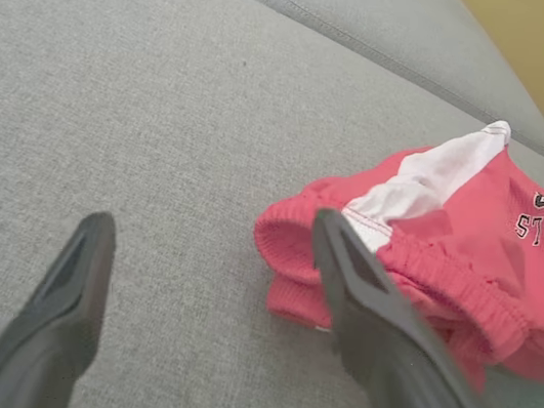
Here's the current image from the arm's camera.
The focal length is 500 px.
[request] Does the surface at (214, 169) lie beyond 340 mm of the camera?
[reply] no
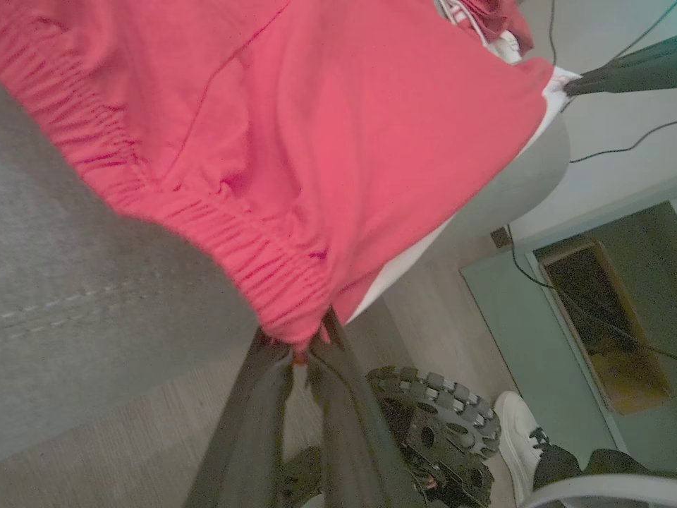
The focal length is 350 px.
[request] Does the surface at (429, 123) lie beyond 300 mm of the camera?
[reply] no
